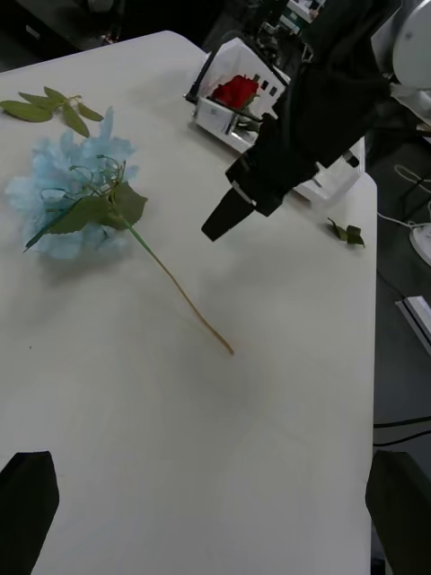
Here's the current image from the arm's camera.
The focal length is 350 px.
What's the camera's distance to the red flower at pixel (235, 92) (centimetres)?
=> Somewhere near 74.3 cm.
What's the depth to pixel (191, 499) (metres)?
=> That's 0.318 m.
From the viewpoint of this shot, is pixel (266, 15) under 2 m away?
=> yes
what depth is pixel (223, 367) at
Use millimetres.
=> It's about 416 mm away.
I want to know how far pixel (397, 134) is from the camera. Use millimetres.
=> Maybe 2039 mm.
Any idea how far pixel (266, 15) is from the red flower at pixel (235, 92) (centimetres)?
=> I get 46.2 cm.
